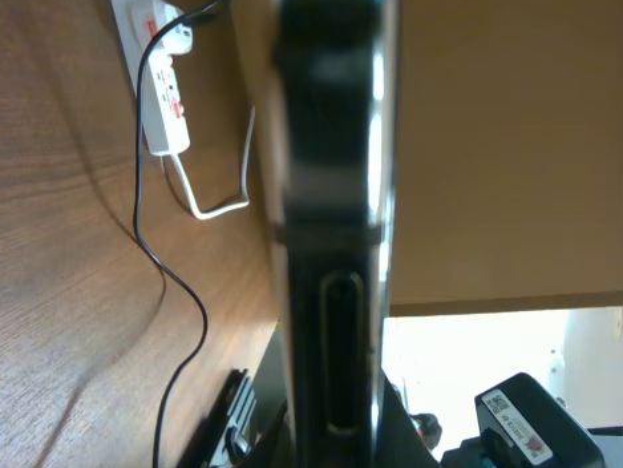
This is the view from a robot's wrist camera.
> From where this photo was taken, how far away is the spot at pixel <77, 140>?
15.0 in.
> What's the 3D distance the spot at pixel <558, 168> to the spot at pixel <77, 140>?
approx 30.1 in
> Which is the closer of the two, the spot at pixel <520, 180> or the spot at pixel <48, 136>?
The closer one is the spot at pixel <48, 136>.
